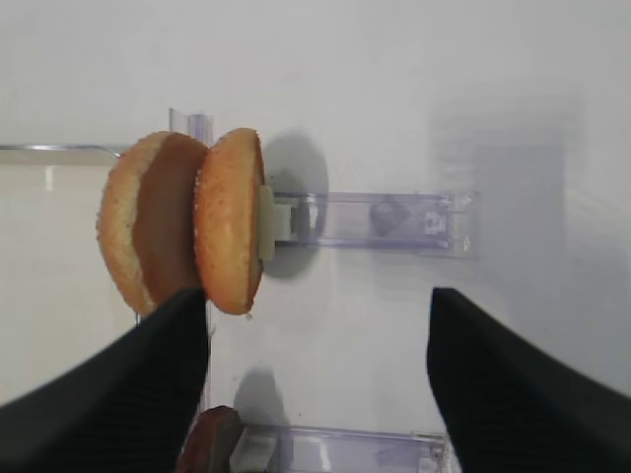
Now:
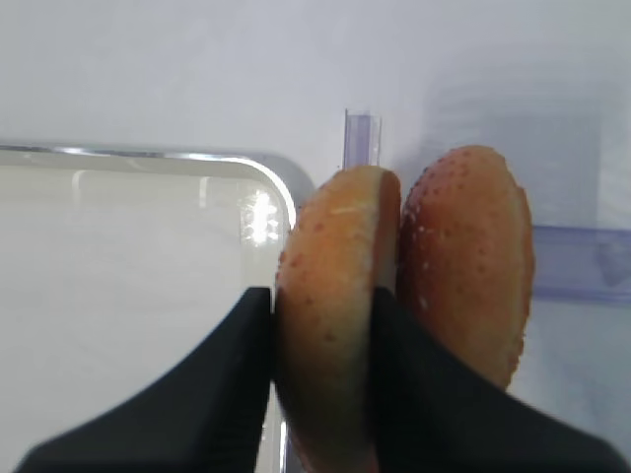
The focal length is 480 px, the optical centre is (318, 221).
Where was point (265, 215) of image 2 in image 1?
hidden
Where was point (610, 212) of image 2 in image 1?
[377, 180]
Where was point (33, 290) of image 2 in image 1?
out of view
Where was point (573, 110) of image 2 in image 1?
[346, 107]
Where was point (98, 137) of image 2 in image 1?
out of view
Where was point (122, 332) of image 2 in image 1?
[15, 296]
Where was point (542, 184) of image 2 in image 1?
[329, 162]
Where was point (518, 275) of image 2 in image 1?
[242, 204]
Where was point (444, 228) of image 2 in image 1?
[205, 179]
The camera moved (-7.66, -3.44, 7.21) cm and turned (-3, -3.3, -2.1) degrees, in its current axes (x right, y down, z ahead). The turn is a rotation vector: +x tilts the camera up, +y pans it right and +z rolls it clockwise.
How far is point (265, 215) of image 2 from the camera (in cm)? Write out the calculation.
Same point in image 1: hidden, so can't triangulate
Depth by eye ~ 24.2 cm
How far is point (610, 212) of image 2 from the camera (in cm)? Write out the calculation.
Same point in image 1: (377, 180)
Lens distortion: small
Corrected for the turn = (377, 180) rotated by (3, 3.3, 2.1) degrees = (408, 157)
Parallax in x = 408 - 610 = -202 px
Pixels from centre = 408 - 318 = 90 px
Depth = (focal length * move right - pixels from centre * move ahead) / parallax = (480 * (-7.66) - 90 * 7.21) / (-202) = (-3676.8 - 648.9) / (-202) = -4325.7 / (-202) = 21.4 cm
